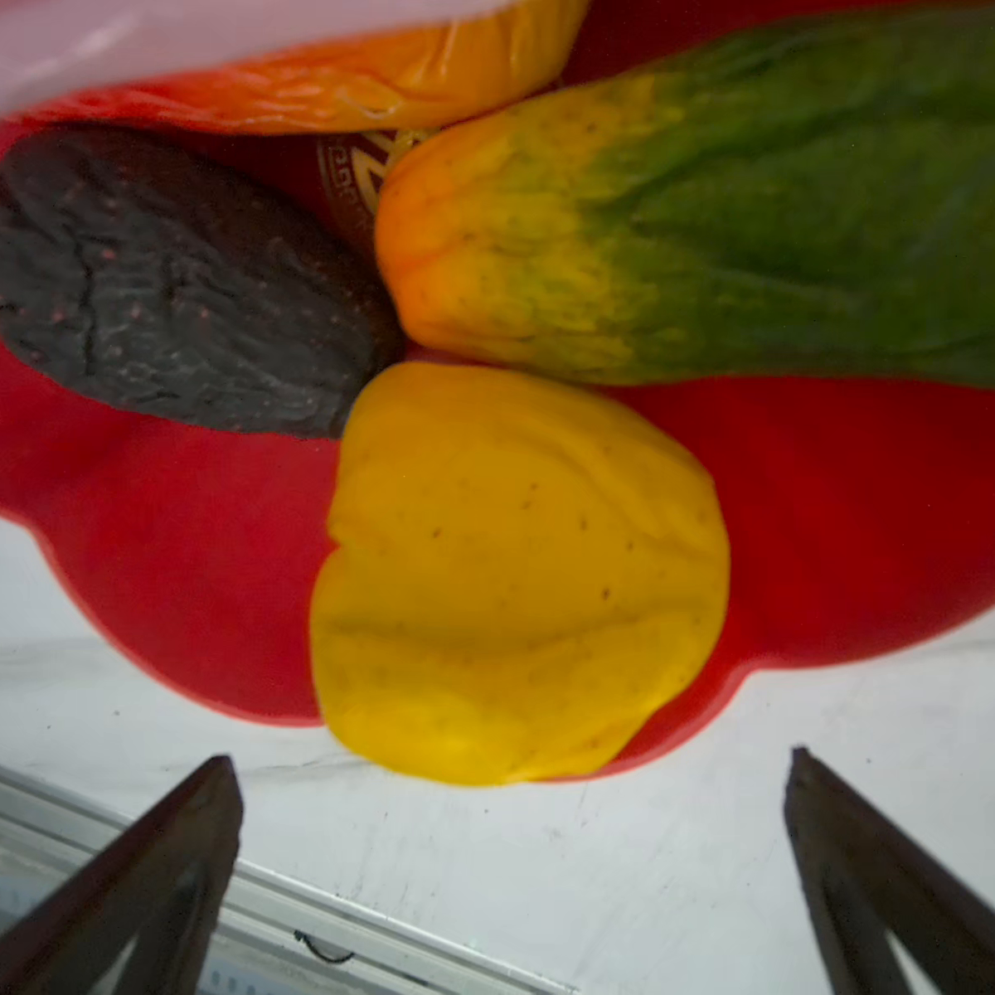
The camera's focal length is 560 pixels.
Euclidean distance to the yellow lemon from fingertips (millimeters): 43
